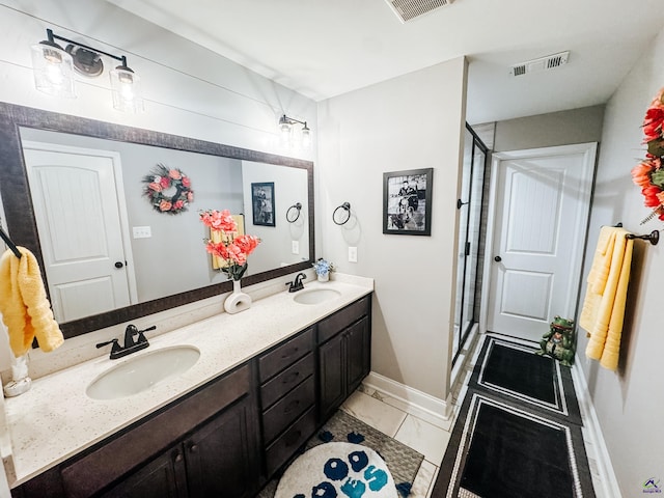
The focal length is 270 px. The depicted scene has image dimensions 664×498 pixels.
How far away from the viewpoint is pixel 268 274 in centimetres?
208

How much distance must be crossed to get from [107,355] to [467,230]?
2.89 meters

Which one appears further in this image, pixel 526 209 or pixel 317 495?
pixel 526 209

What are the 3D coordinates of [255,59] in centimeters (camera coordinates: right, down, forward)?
(-49, -121, 173)

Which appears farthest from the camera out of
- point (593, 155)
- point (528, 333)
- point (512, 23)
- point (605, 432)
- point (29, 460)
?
point (528, 333)

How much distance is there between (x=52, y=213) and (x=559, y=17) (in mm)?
2505

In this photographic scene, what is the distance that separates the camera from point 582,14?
1.30m

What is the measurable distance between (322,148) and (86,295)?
1888 millimetres

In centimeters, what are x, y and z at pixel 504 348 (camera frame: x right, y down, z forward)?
(192, 110, 300)

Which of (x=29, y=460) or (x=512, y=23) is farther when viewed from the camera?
(x=512, y=23)

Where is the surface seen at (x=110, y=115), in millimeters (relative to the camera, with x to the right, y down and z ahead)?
(-1047, -630, 1276)

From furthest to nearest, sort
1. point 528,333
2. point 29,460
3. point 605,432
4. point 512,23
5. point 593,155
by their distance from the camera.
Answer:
point 528,333
point 593,155
point 605,432
point 512,23
point 29,460

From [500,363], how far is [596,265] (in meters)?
1.43

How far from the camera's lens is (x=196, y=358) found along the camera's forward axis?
4.49 feet

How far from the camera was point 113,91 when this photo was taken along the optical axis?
1261 mm

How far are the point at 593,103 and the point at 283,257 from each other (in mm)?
3107

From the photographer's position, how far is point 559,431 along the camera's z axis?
191 cm

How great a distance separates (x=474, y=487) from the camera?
1.53m

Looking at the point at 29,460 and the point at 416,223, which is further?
the point at 416,223

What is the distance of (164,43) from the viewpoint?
143cm

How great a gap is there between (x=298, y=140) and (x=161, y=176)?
105 cm

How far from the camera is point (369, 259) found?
224 centimetres

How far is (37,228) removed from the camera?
1108 mm
